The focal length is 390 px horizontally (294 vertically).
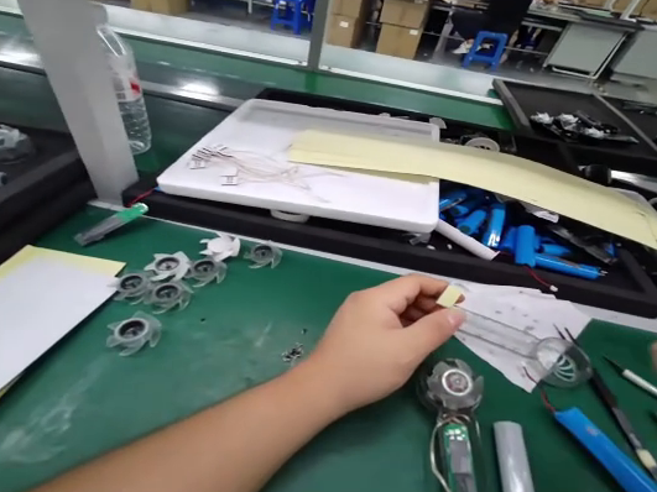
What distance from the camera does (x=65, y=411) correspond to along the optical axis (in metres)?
0.301

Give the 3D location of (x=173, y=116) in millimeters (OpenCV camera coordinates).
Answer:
(-315, -350, 760)

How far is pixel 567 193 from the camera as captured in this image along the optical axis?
1.388 feet

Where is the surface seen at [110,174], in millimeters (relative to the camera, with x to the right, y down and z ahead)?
(-212, -95, 386)

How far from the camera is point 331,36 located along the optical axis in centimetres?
300.3

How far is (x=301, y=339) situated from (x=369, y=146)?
27.6 centimetres

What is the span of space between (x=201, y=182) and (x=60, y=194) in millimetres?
132

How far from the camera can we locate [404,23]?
3005mm

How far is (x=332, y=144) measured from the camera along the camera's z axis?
1.434 ft

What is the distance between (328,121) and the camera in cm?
48.3

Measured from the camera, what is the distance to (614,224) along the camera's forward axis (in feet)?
1.385

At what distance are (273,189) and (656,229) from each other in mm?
457

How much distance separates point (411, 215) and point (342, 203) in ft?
0.223

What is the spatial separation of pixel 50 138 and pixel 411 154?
15.56 inches

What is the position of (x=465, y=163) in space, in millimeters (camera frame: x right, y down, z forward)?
(160, -127, 428)

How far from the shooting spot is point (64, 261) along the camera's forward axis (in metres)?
0.368

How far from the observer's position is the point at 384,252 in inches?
15.35

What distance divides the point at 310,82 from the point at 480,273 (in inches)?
30.25
